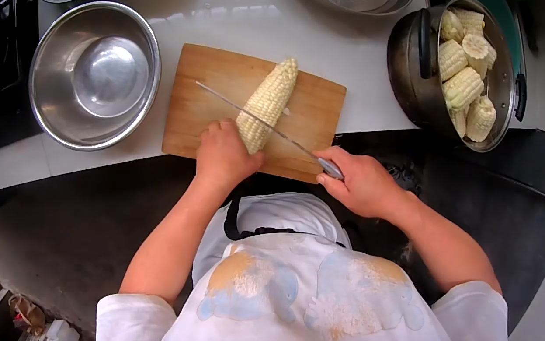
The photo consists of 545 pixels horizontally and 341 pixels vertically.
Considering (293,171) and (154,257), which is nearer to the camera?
(154,257)

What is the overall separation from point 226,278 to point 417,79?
452mm

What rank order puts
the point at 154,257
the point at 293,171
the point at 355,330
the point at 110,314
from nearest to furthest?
the point at 355,330 < the point at 110,314 < the point at 154,257 < the point at 293,171

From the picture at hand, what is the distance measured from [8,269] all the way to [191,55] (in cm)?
232.5

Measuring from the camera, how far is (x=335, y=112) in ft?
1.612

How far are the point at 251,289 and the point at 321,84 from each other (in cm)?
37.8

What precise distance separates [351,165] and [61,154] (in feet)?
1.782

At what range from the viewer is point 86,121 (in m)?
0.375

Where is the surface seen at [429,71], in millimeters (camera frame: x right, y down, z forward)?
(241, -150, 334)

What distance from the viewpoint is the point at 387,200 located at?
12.51 inches

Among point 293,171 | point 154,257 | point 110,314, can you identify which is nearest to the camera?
point 110,314

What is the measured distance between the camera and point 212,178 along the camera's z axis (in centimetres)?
35.2

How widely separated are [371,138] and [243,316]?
1336 millimetres

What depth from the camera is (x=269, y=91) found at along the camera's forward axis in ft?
1.340

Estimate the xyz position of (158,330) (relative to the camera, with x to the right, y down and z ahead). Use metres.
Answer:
(-0.123, 0.178, 0.241)

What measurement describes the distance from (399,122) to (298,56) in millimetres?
256

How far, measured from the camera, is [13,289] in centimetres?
123.0

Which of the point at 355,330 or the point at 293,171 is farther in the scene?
the point at 293,171

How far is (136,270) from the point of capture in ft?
0.994

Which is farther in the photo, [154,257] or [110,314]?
[154,257]

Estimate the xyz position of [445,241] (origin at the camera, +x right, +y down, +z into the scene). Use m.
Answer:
(0.224, 0.082, 0.279)

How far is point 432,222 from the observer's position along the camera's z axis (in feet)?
0.958

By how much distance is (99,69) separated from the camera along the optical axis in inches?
15.70
